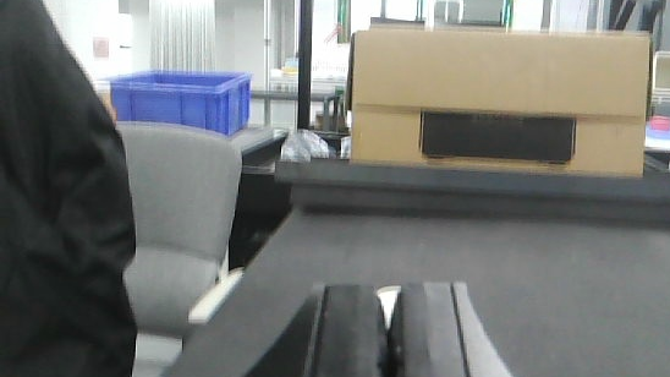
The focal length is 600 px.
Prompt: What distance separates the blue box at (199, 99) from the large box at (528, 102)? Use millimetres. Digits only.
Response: 926

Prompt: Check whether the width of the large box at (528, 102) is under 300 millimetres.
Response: Yes.

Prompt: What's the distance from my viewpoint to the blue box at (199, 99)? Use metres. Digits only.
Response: 1.570

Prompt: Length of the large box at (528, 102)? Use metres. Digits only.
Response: 0.462

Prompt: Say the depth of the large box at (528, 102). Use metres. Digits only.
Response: 0.966

